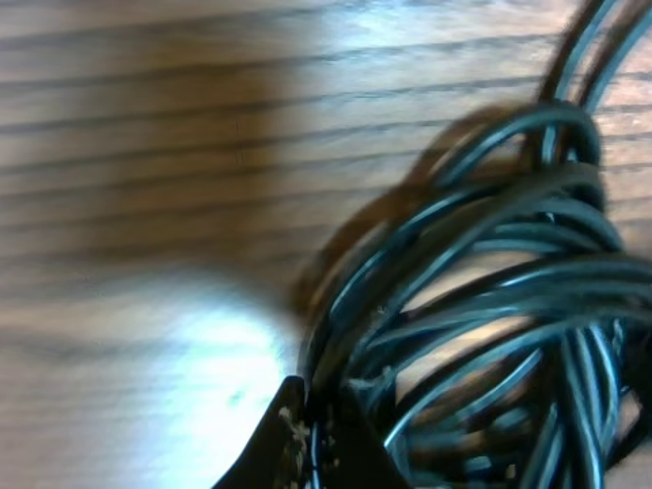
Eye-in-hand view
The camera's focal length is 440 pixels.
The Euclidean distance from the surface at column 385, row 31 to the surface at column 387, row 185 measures 1.3in.
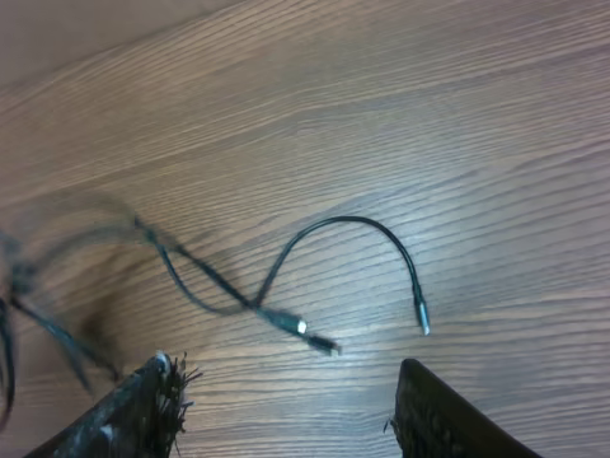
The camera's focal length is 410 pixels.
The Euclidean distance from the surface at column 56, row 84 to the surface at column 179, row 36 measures 7.0in.
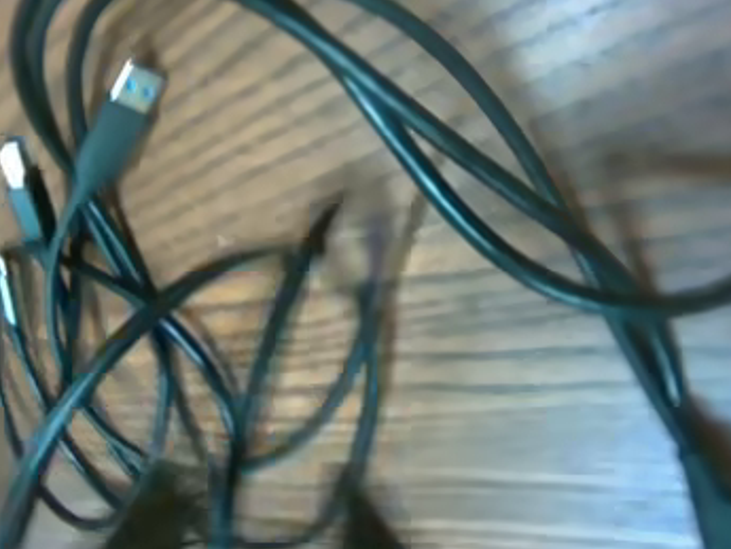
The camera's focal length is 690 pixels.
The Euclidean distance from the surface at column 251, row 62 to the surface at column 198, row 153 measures 1.4in.
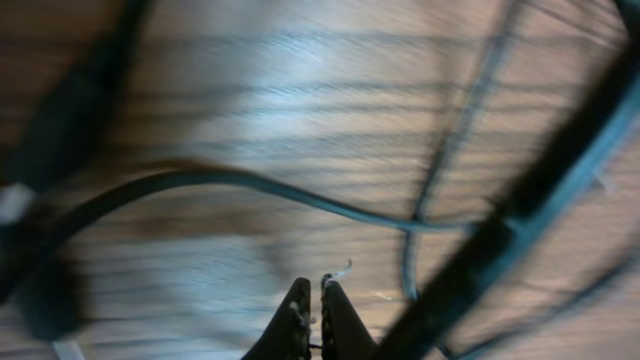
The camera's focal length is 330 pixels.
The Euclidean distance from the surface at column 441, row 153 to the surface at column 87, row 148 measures 4.6in.
